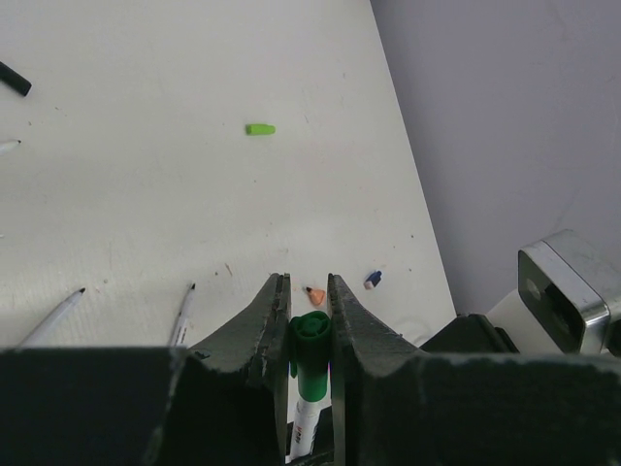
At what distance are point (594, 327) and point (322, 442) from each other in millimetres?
125

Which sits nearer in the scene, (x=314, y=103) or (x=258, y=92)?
(x=258, y=92)

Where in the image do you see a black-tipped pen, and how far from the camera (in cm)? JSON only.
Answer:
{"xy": [182, 316], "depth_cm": 36.9}

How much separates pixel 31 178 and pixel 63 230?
0.158ft

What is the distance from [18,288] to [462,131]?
2.387ft

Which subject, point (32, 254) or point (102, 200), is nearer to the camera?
point (32, 254)

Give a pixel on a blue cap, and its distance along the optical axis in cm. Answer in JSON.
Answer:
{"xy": [373, 280], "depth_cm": 58.2}

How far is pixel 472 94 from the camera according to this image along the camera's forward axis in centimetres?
71.3

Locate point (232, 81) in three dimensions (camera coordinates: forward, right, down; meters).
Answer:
(0.475, -0.098, -0.195)

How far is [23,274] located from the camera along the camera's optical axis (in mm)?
291

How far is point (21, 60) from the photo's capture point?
319 millimetres

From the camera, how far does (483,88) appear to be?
2.288 ft

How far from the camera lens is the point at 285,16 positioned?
57.3 centimetres

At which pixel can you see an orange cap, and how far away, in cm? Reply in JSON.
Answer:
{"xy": [314, 295], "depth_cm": 48.7}

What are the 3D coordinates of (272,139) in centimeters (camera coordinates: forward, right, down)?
(50.3, -5.1, -12.9)

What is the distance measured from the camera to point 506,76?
66.9 cm

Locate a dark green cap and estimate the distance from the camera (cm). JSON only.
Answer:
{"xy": [310, 342], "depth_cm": 12.1}

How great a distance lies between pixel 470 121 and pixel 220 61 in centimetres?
48.8

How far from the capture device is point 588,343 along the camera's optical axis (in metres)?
0.145

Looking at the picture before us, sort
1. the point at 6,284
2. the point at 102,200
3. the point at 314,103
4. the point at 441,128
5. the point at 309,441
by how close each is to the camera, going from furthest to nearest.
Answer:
the point at 441,128, the point at 314,103, the point at 102,200, the point at 6,284, the point at 309,441

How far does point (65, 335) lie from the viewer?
302 mm
